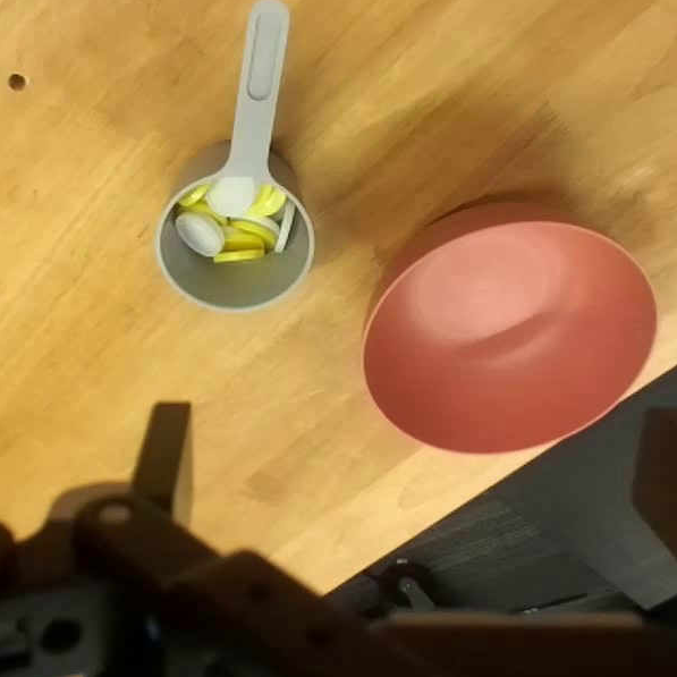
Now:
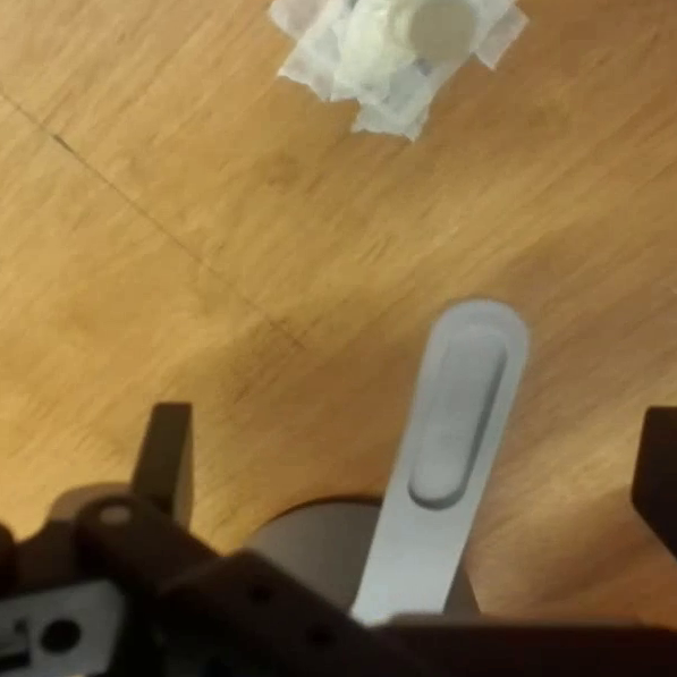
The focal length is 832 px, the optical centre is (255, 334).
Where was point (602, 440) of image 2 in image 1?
[355, 99]
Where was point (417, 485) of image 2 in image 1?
[252, 90]
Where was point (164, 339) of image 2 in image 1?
[134, 52]
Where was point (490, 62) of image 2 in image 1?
out of view
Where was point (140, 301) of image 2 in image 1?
[120, 31]
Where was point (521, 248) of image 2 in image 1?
out of view
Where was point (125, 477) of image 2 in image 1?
[116, 138]
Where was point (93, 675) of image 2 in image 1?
on the gripper
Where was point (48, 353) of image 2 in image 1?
[74, 63]
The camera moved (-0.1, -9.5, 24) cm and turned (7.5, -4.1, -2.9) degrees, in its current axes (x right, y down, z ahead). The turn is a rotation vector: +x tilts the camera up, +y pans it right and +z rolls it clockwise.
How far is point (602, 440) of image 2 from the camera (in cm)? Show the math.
In image 1: (355, 99)
Lens distortion: small
With the camera's turn undone = (355, 99) rotated by (-7.5, 4.1, 2.9) degrees = (421, 218)
Shift in y = 218 − 440 = -222 px
Pixels from centre = 218 − 334 = -116 px
Depth = (focal length × move down − pixels from centre × move ahead) ÷ shift = (832 × (-9.5) − (-116) × 24) ÷ (-222) = (-7904 − (-2784)) ÷ (-222) = -5120 ÷ (-222) = 23.1 cm
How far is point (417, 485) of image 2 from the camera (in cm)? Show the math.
In image 1: (252, 90)
Lens distortion: small
With the camera's turn undone = (252, 90) rotated by (-7.5, 4.1, 2.9) degrees = (320, 206)
Shift in y = 206 − 485 = -279 px
Pixels from centre = 206 − 334 = -128 px
Depth = (focal length × move down − pixels from centre × move ahead) ÷ shift = (832 × (-9.5) − (-128) × 24) ÷ (-279) = (-7904 − (-3072)) ÷ (-279) = -4832 ÷ (-279) = 17.3 cm
